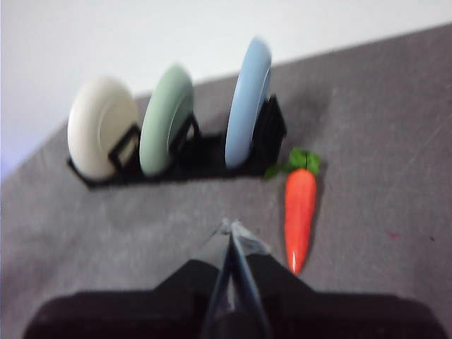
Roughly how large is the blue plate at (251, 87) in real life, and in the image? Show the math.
Real span ≈ 17.7 cm
Opposite edges: (232, 167), (263, 42)
Apparent span = √((263 - 232)² + (167 - 42)²) = 129 px
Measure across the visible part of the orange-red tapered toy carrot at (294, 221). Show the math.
Real span ≈ 3.1 cm
Opposite edges: (284, 221), (311, 221)
Apparent span = 311 - 284 = 27 px
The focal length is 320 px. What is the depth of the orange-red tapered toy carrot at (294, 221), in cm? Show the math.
Depth = focal length × real span / apparent span = 320 × 3.1 / 27 = 36.7 cm
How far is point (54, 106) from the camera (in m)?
1.092
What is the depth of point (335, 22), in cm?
70.3
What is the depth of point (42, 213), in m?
0.648
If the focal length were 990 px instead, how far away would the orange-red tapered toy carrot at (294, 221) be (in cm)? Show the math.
Depth = focal length × real span / apparent span = 990 × 3.1 / 27 = 113.7 cm
